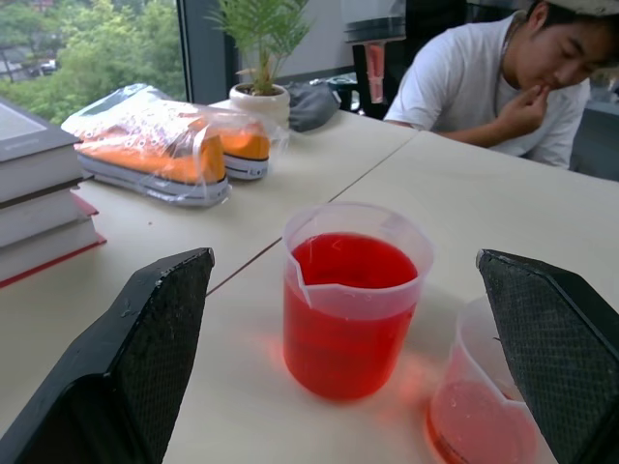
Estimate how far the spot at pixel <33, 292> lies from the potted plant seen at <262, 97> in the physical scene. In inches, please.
15.2 inches.

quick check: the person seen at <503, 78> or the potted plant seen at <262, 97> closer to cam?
The potted plant.

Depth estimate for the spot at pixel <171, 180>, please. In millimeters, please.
411 millimeters.

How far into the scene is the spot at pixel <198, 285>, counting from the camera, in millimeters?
92 millimeters.

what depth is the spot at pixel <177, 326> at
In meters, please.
0.076 meters.

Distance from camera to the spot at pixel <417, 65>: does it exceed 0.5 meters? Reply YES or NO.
YES.

